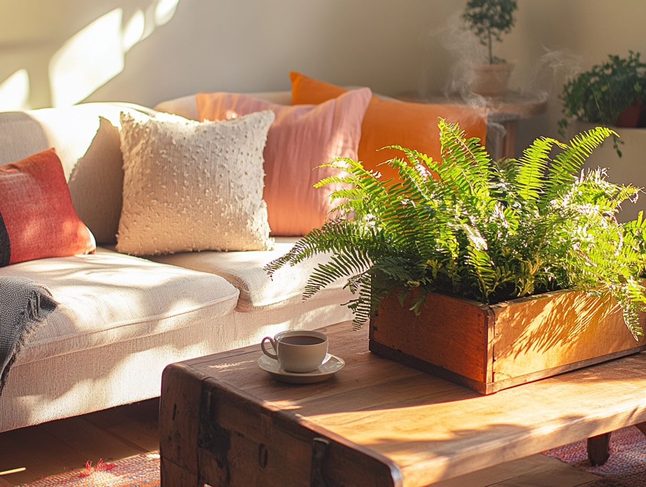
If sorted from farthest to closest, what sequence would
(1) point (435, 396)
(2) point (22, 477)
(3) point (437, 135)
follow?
(3) point (437, 135), (2) point (22, 477), (1) point (435, 396)

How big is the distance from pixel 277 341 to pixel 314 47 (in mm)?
2493

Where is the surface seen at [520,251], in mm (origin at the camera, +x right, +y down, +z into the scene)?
(345, 14, 1495)

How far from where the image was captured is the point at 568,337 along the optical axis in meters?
1.55

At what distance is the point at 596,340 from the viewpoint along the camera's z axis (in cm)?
160

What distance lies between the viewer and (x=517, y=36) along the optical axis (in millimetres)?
4188

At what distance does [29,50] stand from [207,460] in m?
2.01

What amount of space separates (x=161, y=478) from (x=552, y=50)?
3.15 m

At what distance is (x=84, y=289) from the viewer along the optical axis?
2137 millimetres

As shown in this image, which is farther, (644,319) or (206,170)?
(206,170)

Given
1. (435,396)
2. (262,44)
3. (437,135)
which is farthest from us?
(262,44)

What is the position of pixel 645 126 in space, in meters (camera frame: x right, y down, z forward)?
(1.34, -0.49, 3.56)

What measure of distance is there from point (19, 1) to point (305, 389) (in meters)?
2.07

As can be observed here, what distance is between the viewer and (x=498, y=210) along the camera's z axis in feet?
4.94

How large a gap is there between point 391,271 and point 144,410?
131 centimetres

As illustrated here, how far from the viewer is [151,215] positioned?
259 centimetres

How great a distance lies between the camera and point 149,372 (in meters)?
2.25

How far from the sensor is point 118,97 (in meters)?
3.24

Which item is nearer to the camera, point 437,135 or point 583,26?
point 437,135

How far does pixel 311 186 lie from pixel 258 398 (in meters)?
1.46

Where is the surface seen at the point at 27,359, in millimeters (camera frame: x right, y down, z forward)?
(-665, 262, 1929)

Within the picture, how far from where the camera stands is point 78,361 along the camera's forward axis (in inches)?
82.5

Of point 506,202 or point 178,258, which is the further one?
point 178,258
